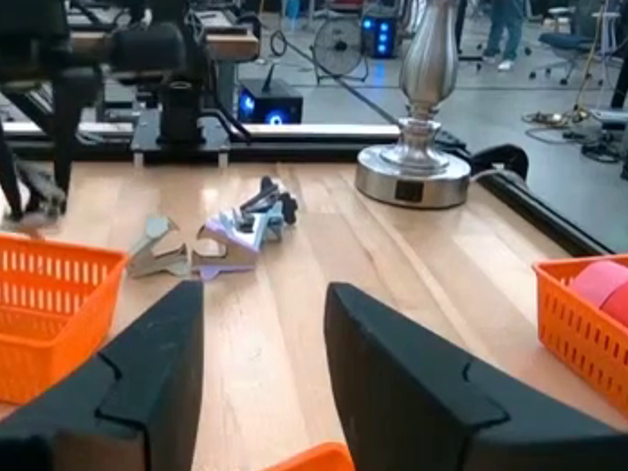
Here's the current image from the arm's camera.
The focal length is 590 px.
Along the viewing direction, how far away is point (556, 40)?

about 454.2 cm

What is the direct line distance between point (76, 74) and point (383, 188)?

about 41.3 cm

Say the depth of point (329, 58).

about 407.5 cm

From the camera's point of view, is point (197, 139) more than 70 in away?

nope

